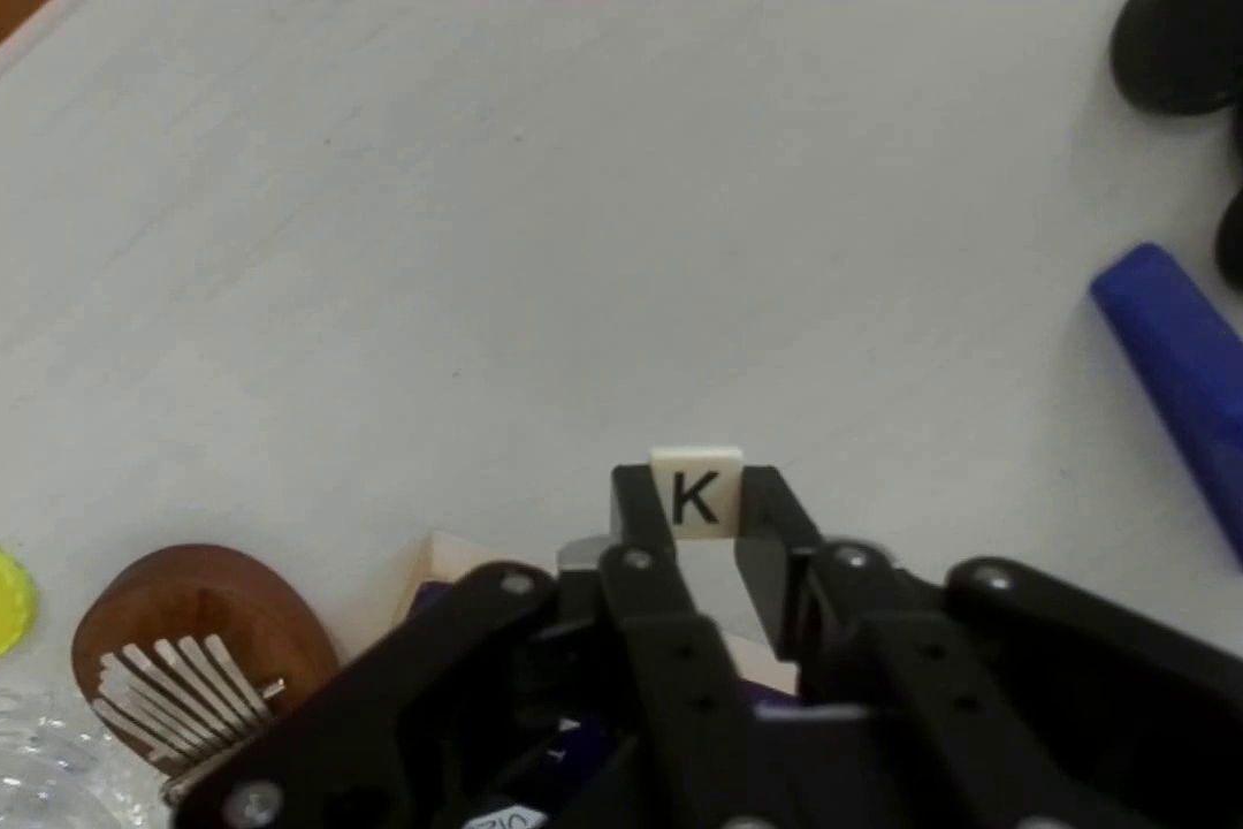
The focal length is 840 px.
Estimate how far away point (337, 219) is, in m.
0.18
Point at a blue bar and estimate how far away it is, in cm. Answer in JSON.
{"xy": [1188, 404], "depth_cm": 18.9}
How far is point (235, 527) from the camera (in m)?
0.20
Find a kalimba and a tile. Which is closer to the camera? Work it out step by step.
Kalimba: pixel (267, 599), depth ≈ 19.6 cm
Tile: pixel (712, 462), depth ≈ 17.2 cm
Depths: 17.2 < 19.6
Closer to the camera: tile
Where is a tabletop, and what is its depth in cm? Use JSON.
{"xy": [452, 252], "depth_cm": 18.3}
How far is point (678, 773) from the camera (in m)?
0.08
